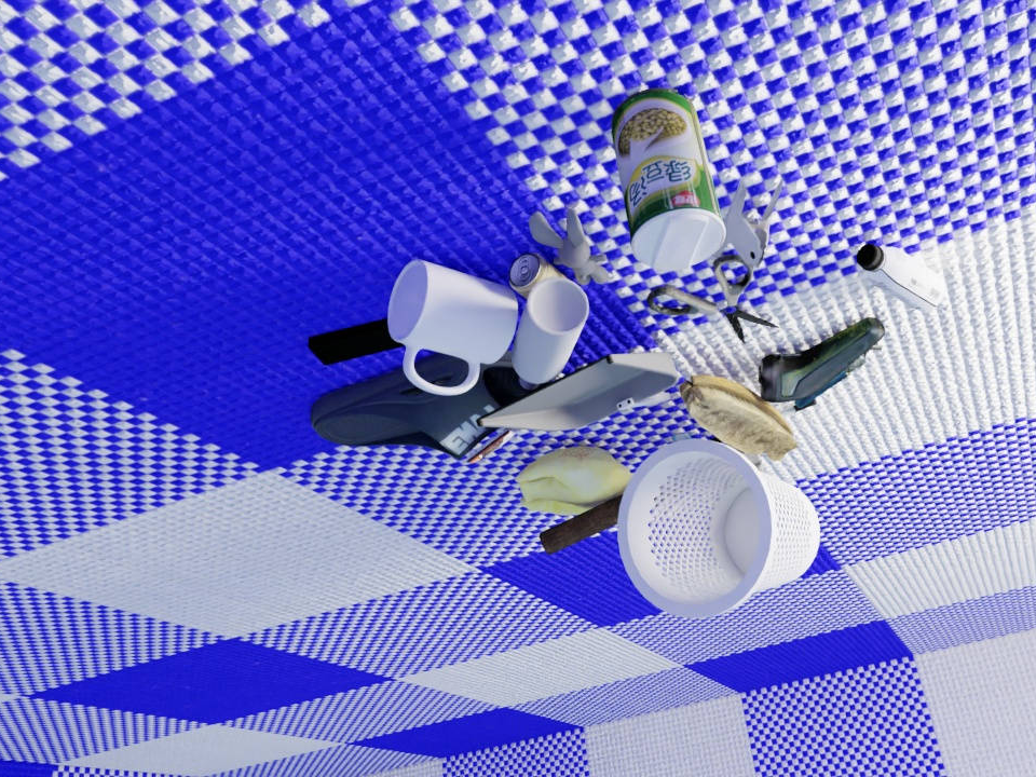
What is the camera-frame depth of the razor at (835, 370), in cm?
115.0
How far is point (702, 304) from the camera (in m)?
0.975
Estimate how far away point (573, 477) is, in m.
1.238
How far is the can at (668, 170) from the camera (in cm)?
72.2
